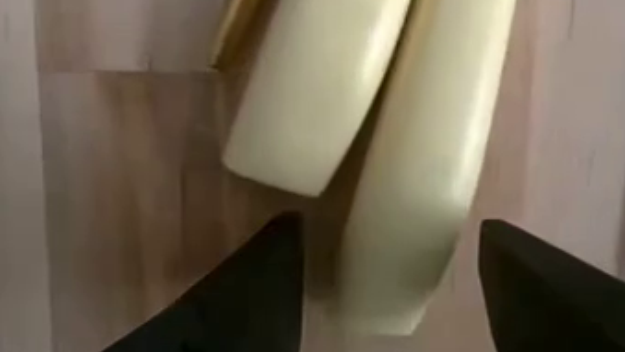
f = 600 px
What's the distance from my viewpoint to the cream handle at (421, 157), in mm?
about 94 mm
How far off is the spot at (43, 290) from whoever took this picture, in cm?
about 10.6 cm
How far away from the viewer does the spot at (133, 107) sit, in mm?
about 101 mm
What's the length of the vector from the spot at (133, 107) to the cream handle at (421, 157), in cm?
about 4.9 cm
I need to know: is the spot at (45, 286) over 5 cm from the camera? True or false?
true
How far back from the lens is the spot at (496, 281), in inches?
about 3.7 in
